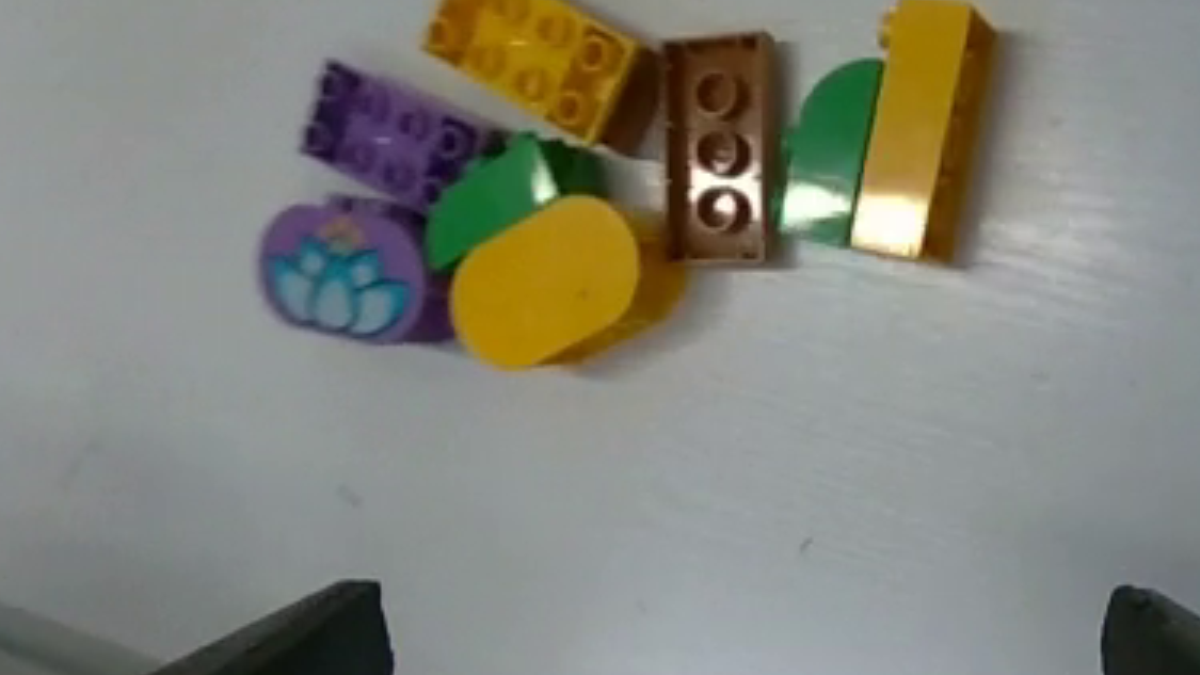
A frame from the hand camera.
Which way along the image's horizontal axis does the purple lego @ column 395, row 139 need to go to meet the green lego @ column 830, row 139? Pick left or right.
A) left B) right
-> B
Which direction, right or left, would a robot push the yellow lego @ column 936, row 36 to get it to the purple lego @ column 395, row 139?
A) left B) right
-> A
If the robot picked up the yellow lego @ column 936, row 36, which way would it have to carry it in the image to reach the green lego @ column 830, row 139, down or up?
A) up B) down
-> B
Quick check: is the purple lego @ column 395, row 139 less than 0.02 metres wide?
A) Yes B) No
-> B
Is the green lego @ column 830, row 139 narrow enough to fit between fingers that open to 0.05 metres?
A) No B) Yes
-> B
